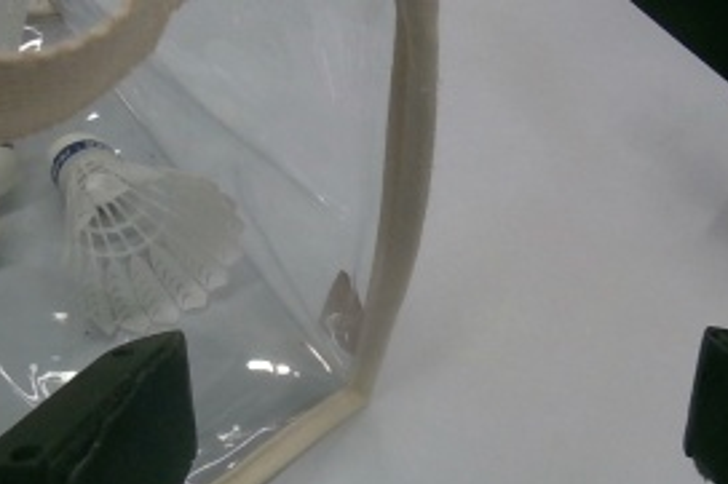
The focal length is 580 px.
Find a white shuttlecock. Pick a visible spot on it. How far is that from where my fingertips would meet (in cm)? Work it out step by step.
Where the fingertips would meet: at (432, 359), depth ≈ 11.4 cm
White shuttlecock: at (151, 220), depth ≈ 21.2 cm
Forward = object depth - fingertip depth = 21.2 - 11.4 = 9.8 cm
Right of the fingertips ≈ -9.5 cm
Down from the fingertips ≈ -4.4 cm
Total distance = sqrt(forward^2 + right^2 + down^2) = sqrt(9.8^2 + (-9.5)^2 + (-4.4)^2) = 14.3 cm
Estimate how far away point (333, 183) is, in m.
0.292
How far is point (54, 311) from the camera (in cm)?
20.5
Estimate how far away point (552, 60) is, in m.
0.444
